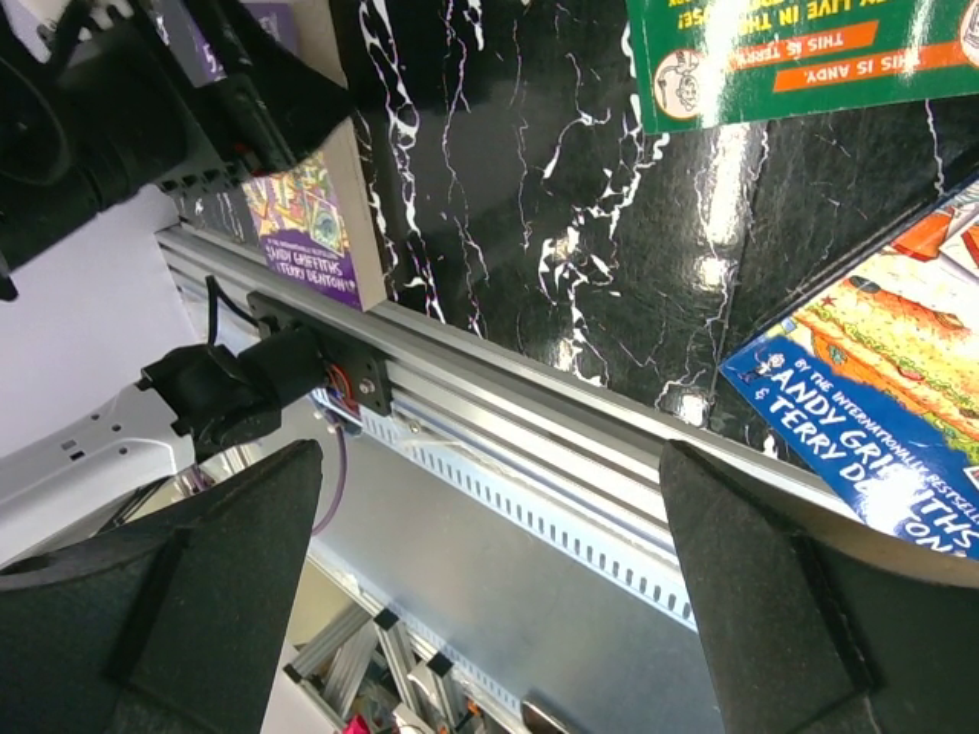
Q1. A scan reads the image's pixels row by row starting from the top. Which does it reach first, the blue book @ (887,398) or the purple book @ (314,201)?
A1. the purple book

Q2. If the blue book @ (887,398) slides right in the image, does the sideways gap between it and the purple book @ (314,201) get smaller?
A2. no

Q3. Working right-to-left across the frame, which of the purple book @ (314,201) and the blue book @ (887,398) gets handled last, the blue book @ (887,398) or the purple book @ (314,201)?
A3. the purple book

